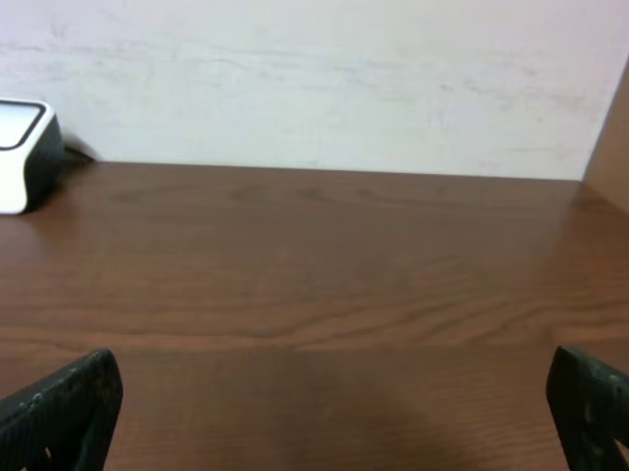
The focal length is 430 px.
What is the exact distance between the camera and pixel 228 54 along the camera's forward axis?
0.528 meters

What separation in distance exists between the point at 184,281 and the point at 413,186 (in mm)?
356

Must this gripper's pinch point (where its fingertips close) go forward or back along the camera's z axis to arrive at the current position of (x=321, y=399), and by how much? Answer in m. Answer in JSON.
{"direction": "forward", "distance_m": 0.188}

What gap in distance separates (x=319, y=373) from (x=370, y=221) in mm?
238

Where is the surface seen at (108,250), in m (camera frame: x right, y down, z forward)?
(-0.195, 0.014, 0.408)

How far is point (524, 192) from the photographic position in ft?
2.027

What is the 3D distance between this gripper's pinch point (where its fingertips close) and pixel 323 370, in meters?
0.218

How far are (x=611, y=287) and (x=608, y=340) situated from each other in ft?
0.321

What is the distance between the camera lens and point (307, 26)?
20.61 inches

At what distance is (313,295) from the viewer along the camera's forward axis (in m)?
0.376

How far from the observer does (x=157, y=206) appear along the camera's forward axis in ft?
1.609

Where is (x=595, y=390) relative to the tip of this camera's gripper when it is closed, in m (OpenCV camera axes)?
(0.051, -0.005, -0.016)

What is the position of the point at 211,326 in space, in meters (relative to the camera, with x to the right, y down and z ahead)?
(-0.080, 0.071, 0.333)

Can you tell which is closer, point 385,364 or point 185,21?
point 385,364

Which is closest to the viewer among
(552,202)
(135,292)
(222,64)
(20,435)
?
(20,435)

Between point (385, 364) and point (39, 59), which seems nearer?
point (385, 364)

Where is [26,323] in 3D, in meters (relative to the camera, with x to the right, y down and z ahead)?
(-0.213, 0.066, 0.320)

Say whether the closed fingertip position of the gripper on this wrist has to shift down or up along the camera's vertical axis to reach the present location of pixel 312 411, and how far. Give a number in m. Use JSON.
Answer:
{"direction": "down", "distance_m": 0.079}

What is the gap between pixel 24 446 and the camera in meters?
0.067

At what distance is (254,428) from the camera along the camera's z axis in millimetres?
261

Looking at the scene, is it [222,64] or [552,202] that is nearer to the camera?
[222,64]

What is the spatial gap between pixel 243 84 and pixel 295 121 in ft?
0.273

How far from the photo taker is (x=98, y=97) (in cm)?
53.5

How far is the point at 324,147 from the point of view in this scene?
1.987 feet

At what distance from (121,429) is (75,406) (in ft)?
0.673

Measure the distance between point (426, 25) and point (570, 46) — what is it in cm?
21.6

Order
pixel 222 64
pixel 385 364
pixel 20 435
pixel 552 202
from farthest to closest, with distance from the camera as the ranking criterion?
pixel 552 202 → pixel 222 64 → pixel 385 364 → pixel 20 435
